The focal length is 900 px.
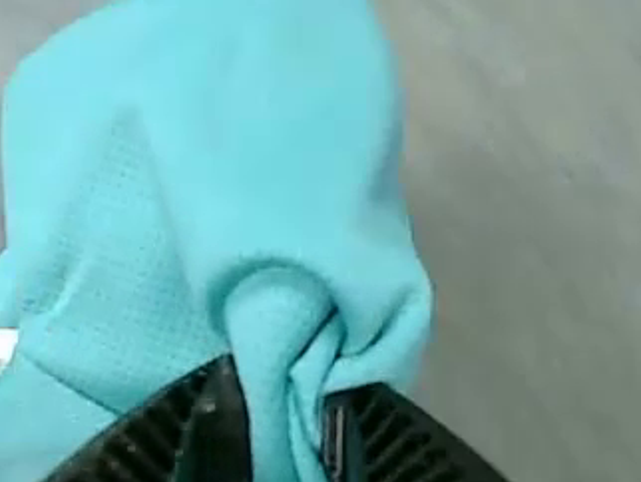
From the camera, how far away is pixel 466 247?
37.0 centimetres

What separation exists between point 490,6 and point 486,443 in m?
0.191

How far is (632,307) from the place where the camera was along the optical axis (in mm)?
372

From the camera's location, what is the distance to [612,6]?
16.22 inches

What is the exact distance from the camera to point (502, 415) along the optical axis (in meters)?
0.350

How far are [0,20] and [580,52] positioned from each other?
248mm

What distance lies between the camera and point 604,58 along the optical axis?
0.404 metres

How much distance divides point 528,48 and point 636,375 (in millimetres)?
147

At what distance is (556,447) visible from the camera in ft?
1.145

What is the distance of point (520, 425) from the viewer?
350 millimetres

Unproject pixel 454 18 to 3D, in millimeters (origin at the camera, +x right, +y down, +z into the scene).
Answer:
(59, -98, 400)

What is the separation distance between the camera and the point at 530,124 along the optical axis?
39.0 centimetres

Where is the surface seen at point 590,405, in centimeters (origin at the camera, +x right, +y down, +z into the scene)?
(10.5, 6.4, 35.6)

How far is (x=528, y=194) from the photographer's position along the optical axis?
0.380 metres

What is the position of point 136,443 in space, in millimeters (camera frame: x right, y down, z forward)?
(-23, 25, 111)
